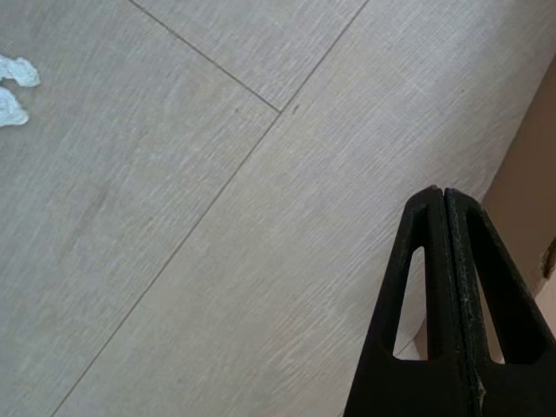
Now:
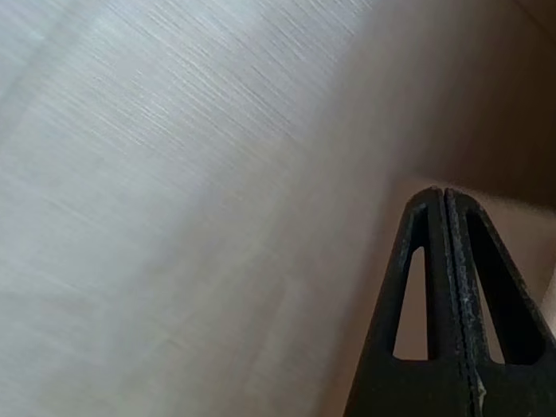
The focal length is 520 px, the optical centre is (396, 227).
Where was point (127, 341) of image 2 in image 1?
[472, 100]
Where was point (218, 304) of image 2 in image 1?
[521, 87]
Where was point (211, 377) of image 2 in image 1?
[507, 131]
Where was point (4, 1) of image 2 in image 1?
out of view
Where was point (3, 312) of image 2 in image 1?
[422, 73]
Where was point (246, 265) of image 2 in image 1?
[540, 66]
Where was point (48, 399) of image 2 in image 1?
[429, 126]
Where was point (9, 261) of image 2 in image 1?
[432, 46]
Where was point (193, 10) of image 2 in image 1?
out of view
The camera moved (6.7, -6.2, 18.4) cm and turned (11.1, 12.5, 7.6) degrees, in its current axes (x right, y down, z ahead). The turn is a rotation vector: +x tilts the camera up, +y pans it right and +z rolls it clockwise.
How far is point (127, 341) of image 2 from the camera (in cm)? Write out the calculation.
Same point in image 1: (472, 100)
Lens distortion: small
Without the rotation = (472, 100) rotated by (-11.1, -12.5, -7.6) degrees = (347, 202)
Disparity in x = 347 - 127 = 220 px
Pixels from centre = 347 - 396 = -49 px
Depth = (focal length × move right - pixels from centre × move ahead) / disparity = (520 × 6.7 - (-49) × 18.4) / 220 = (3484 - (-901.6)) / 220 = 4385.6 / 220 = 19.9 cm
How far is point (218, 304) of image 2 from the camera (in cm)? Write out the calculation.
Same point in image 1: (521, 87)
Lens distortion: small
Without the rotation = (521, 87) rotated by (-11.1, -12.5, -7.6) degrees = (391, 186)
Disparity in x = 391 - 218 = 173 px
Pixels from centre = 391 - 396 = -5 px
Depth = (focal length × move right - pixels from centre × move ahead) / disparity = (520 × 6.7 - (-5) × 18.4) / 173 = (3484 - (-92)) / 173 = 3576 / 173 = 20.7 cm
